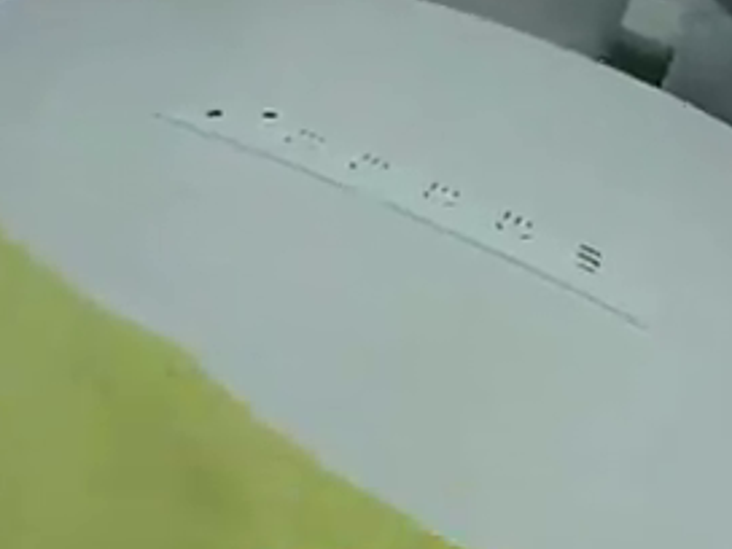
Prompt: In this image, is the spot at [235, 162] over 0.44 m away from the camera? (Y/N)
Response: N

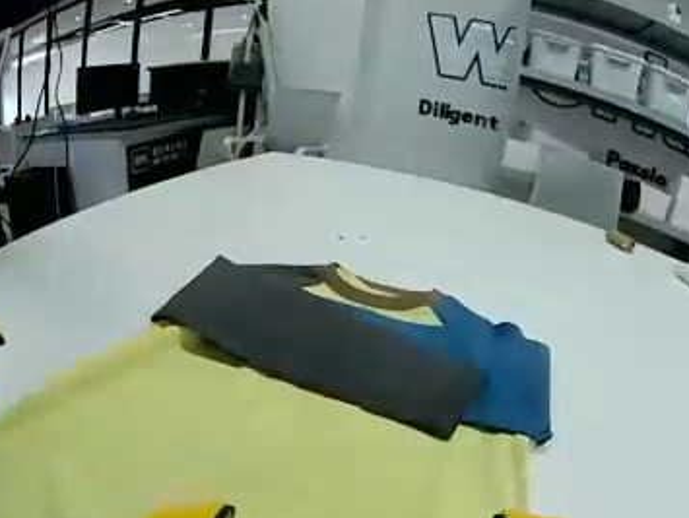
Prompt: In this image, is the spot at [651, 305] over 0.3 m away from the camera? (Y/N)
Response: Y

